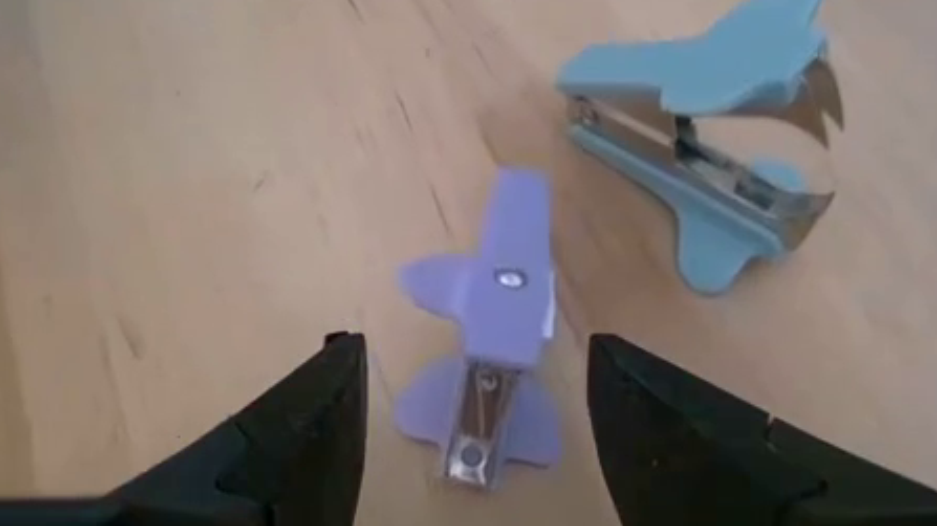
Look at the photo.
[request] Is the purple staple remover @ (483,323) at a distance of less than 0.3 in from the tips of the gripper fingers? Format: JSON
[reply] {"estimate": false}
